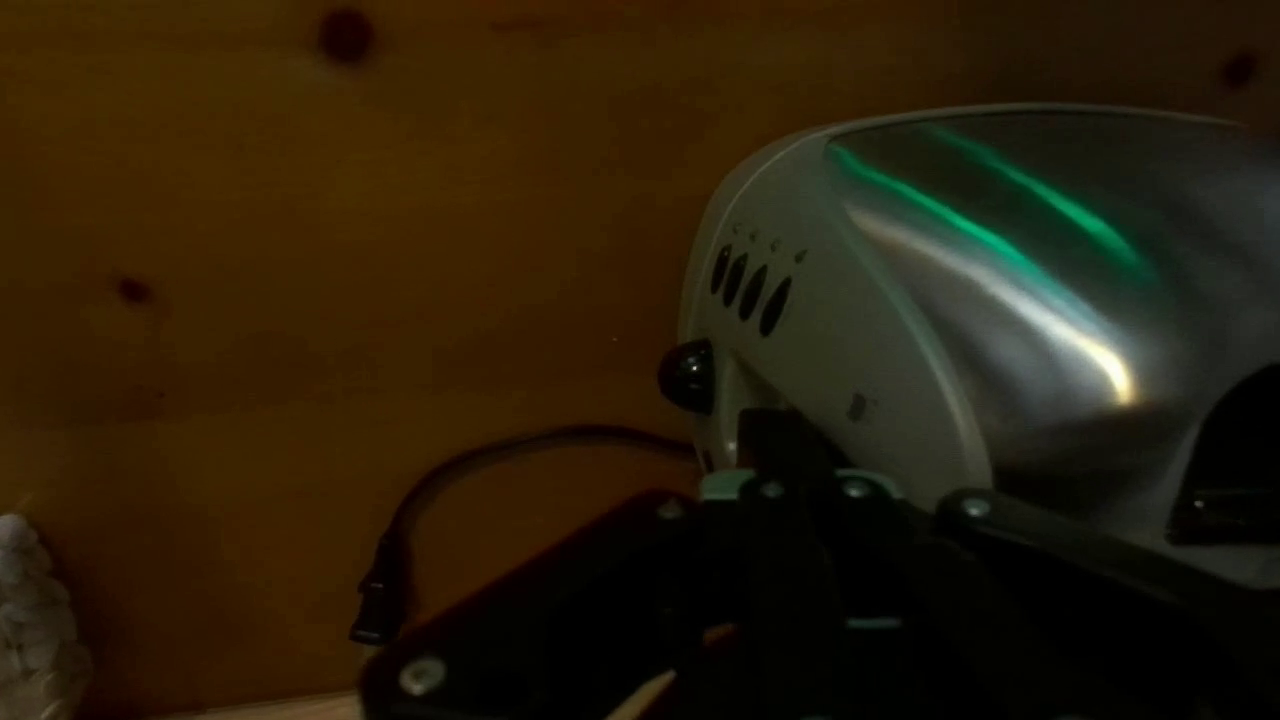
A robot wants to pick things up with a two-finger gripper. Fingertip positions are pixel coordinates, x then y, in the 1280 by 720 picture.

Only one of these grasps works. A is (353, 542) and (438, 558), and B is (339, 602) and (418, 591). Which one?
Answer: B

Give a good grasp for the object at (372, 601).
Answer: [[322, 591], [432, 581]]

